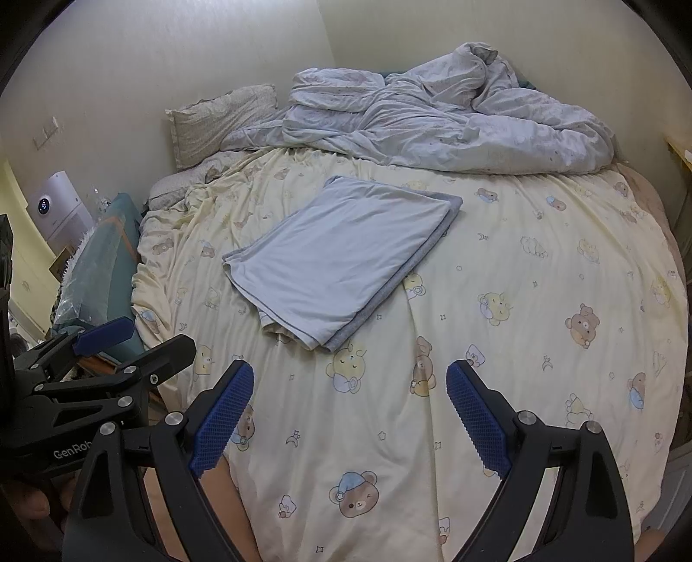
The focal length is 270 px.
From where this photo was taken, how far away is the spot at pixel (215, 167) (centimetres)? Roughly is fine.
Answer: 105
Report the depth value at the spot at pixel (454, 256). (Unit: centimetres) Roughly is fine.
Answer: 39
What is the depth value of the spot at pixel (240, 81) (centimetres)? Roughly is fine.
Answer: 106
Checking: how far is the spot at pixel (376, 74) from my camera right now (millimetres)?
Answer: 922
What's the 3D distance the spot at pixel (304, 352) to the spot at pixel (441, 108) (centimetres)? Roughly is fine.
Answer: 96
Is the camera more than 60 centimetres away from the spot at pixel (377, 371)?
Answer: No.
